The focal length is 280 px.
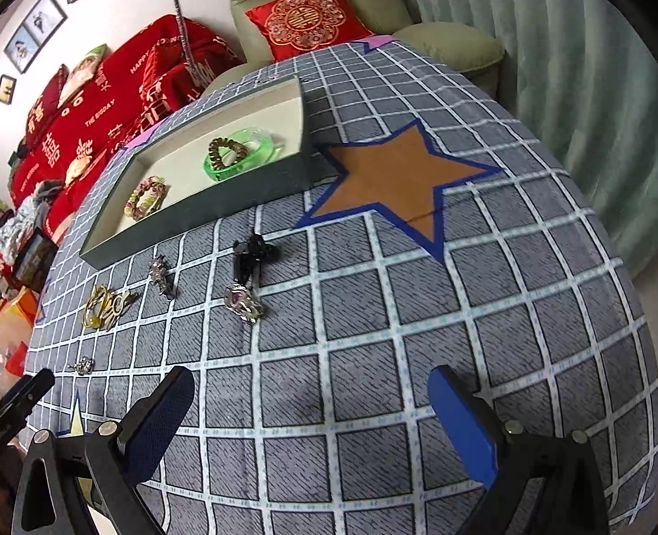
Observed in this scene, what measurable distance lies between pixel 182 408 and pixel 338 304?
0.322 ft

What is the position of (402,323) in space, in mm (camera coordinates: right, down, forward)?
(39, 29, 140)

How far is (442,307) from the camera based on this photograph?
0.138 metres

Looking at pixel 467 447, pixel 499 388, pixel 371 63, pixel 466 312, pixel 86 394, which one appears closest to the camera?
pixel 467 447

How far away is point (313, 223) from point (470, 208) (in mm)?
109

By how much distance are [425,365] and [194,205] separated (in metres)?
0.205

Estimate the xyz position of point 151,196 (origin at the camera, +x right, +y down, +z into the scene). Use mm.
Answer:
(-215, -93, 283)

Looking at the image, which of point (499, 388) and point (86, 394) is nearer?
point (499, 388)

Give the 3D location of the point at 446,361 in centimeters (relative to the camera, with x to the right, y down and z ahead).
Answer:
(5.9, 4.5, 12.3)

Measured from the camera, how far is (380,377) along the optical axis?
0.128 meters

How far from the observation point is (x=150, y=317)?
0.191 metres

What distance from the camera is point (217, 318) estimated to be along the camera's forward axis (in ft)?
0.562

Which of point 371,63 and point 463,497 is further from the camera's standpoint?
point 371,63

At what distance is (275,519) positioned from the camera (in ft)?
0.322

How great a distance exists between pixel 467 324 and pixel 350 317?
6.4 centimetres

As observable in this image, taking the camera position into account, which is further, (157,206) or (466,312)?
(157,206)

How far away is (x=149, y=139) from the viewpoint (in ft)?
1.569

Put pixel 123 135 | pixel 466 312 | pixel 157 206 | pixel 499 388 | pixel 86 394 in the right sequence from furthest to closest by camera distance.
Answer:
pixel 123 135
pixel 157 206
pixel 86 394
pixel 466 312
pixel 499 388

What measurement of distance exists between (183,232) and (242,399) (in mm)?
169

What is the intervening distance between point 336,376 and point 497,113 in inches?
11.26

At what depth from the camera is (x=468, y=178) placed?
0.180 m

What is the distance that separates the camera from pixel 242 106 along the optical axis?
12.81 inches

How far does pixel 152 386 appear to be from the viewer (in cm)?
15.7
